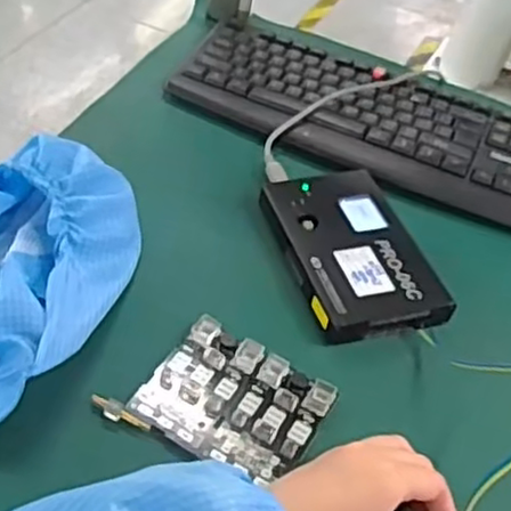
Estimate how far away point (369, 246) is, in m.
0.594
